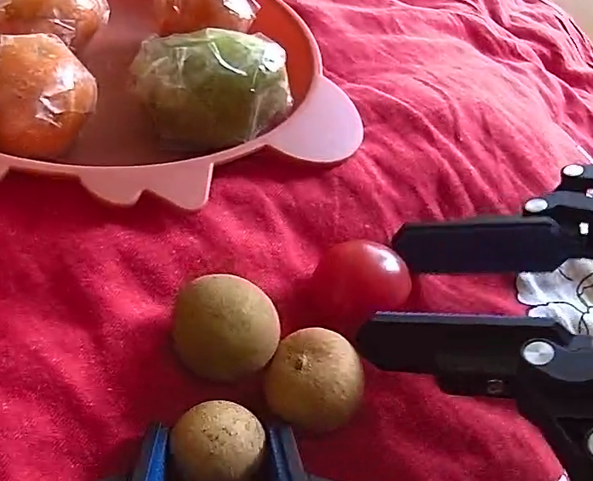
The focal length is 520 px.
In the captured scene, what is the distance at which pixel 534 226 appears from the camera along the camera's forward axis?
148 mm

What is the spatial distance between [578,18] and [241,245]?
1.748m

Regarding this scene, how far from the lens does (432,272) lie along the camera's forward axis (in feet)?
0.533

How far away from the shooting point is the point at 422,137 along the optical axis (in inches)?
7.79

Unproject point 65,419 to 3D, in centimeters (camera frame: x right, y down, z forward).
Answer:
(-5.1, 4.0, 10.4)

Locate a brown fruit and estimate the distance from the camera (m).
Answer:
(218, 450), 0.102 m

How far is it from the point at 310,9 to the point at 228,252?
154 millimetres

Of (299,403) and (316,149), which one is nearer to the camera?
(299,403)

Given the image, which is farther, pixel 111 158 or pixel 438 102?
pixel 438 102

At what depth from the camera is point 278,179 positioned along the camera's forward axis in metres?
0.164

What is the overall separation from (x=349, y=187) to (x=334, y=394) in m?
0.074

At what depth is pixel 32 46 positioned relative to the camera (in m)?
0.135

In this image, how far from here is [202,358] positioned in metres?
0.118

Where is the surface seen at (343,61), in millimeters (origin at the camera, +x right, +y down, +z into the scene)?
(23, -81, 227)

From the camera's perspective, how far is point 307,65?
196 mm

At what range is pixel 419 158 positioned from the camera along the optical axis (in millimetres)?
190

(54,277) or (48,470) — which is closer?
(48,470)

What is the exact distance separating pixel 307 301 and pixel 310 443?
41 mm
